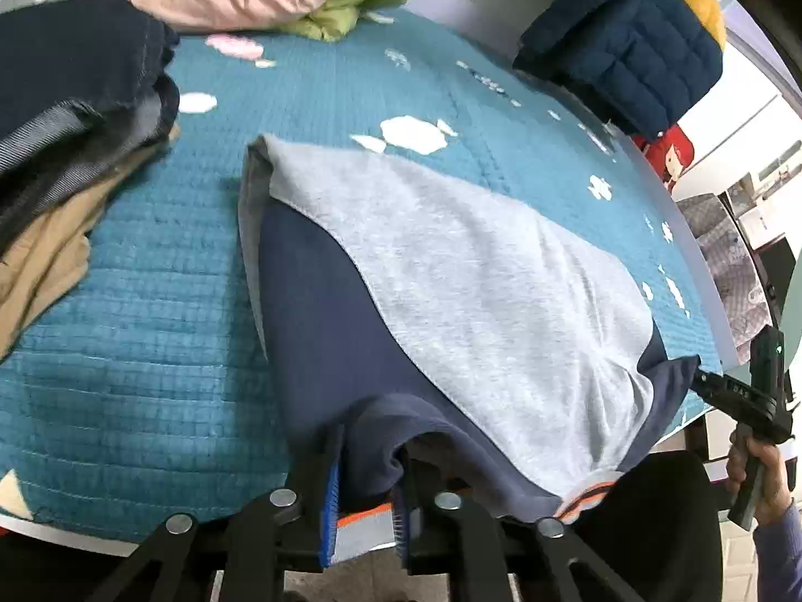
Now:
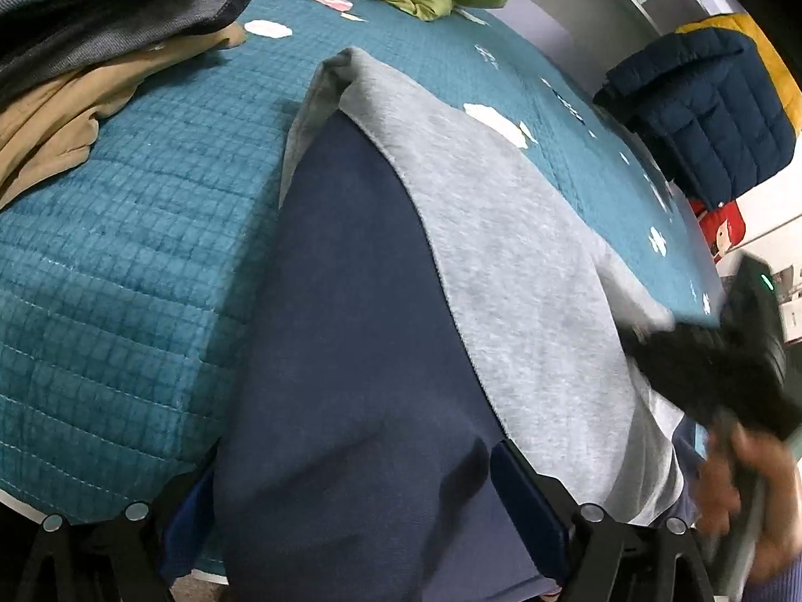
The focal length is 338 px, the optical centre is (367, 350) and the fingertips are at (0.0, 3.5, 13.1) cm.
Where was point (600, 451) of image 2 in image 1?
[547, 394]
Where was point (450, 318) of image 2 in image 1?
[387, 331]
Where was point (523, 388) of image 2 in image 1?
[456, 362]
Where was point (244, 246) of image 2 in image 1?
[230, 314]
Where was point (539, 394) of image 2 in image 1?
[472, 363]
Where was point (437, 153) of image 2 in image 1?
[356, 205]
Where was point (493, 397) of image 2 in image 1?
[430, 375]
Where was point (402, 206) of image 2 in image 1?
[342, 260]
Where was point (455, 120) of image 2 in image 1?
[362, 170]
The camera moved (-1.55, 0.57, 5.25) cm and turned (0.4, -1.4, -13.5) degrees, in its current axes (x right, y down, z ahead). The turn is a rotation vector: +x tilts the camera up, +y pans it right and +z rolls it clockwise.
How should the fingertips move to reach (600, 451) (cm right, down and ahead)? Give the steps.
Same point in image 1: (547, 394)
Lens distortion: too large to triangulate
Depth by eye ≈ 14.6 cm
Right of the camera ≈ 12.7 cm
Down from the camera ≈ 5.5 cm
Offset = (right, down, depth) − fingertips = (12.7, 5.5, 14.6) − (0.0, 3.5, 13.1) = (12.7, 2.0, 1.5) cm
Between the fingers? no
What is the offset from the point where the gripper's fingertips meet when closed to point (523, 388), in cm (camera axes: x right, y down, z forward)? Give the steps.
Same point in image 1: (456, 362)
Lens distortion: too large to triangulate
Depth by eye ≈ 12.9 cm
Right of the camera ≈ 6.5 cm
Down from the camera ≈ 1.6 cm
Offset = (right, down, depth) − fingertips = (6.5, 1.6, 12.9) − (0.0, 3.5, 13.1) = (6.5, -1.9, -0.2) cm
Between the fingers? no
